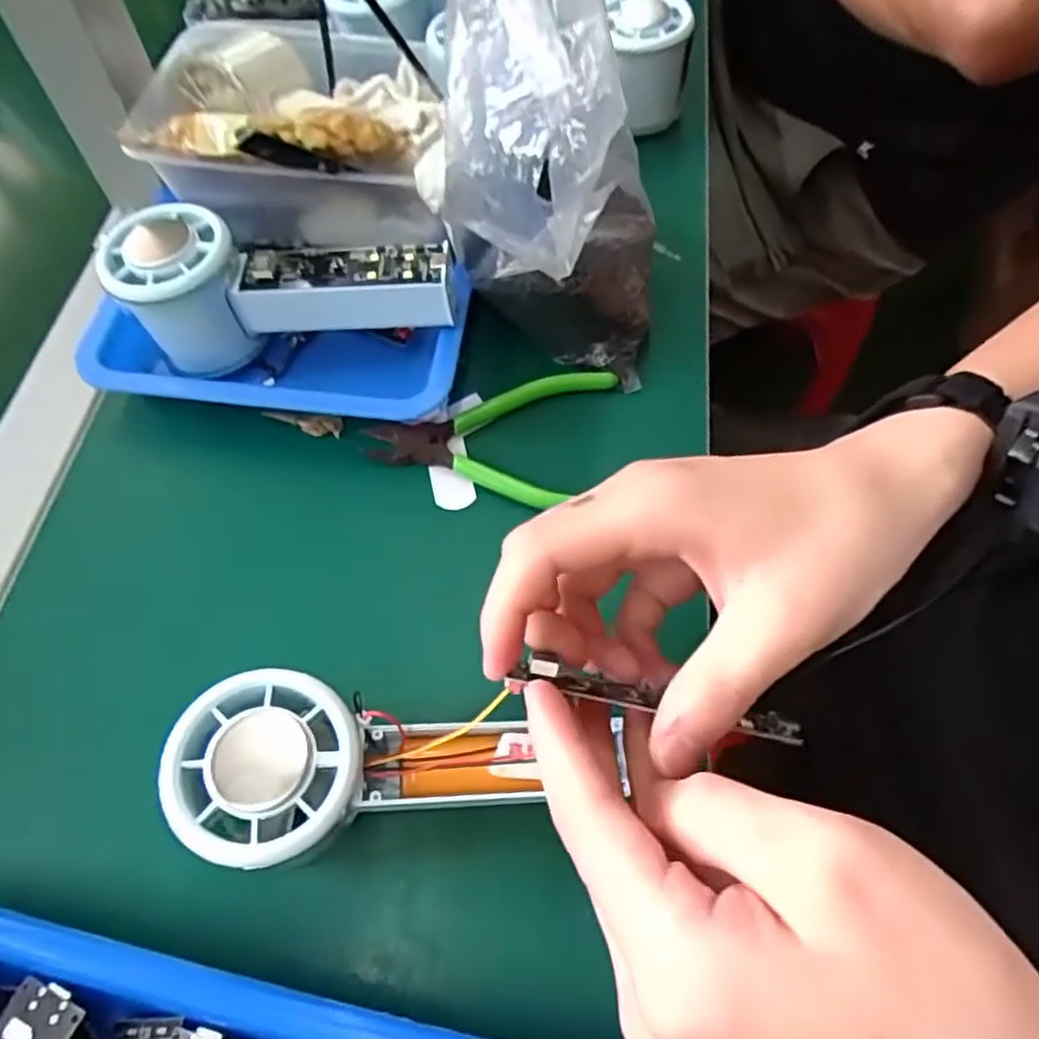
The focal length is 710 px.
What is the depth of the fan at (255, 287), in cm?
33.6
